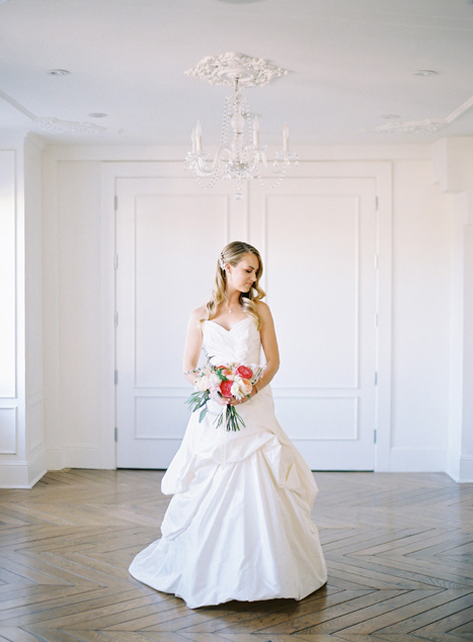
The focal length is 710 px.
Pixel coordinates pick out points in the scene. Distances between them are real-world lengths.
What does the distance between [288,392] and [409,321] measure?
47.8 inches

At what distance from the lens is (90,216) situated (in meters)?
6.18

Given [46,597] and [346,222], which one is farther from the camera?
[346,222]

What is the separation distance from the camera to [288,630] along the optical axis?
3.21 meters

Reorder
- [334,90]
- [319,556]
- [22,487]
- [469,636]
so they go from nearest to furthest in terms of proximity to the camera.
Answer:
[469,636] < [319,556] < [334,90] < [22,487]

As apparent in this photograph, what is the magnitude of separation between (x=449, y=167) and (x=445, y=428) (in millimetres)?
2220

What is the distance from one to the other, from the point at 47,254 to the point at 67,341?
0.77 m

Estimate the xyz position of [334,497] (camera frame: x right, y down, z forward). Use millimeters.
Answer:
(744, 1339, 5398)

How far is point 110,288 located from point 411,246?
8.59 ft

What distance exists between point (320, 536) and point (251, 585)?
1.23 m

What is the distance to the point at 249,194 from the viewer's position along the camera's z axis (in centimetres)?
613

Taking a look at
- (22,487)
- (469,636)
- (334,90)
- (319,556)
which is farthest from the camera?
(22,487)

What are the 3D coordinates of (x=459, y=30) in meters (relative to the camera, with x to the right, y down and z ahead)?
(1.02, -1.33, 3.27)

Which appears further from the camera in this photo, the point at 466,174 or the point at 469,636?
the point at 466,174

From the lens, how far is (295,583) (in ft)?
11.4

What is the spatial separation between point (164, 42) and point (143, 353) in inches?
126

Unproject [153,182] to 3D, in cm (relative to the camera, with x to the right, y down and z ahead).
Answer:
(-72, -119, 615)

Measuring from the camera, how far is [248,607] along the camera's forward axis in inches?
137

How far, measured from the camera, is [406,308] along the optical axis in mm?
6145

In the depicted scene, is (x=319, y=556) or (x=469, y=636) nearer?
(x=469, y=636)

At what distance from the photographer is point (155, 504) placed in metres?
5.23

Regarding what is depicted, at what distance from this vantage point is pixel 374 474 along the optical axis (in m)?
6.13

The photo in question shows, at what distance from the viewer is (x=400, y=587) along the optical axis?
12.1ft
